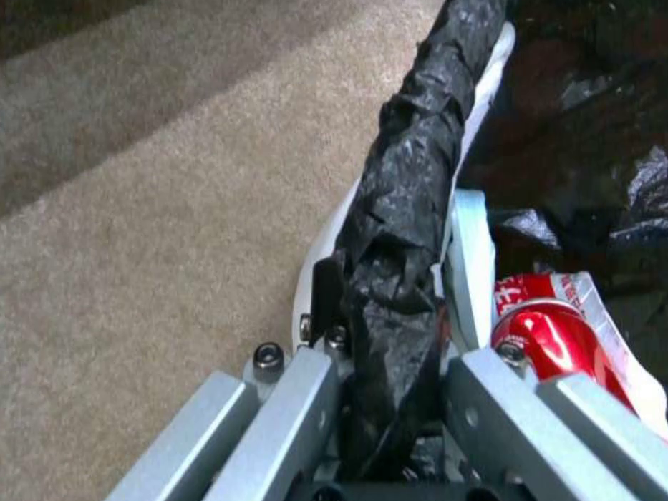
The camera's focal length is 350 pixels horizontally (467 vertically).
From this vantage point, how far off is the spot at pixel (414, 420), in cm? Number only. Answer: 8.6
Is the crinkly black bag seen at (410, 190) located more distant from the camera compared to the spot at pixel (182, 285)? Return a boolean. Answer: false
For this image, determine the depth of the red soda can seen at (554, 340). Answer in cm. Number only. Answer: 16.8
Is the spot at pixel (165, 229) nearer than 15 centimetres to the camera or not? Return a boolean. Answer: false
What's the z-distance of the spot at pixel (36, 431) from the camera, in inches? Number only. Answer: 11.4
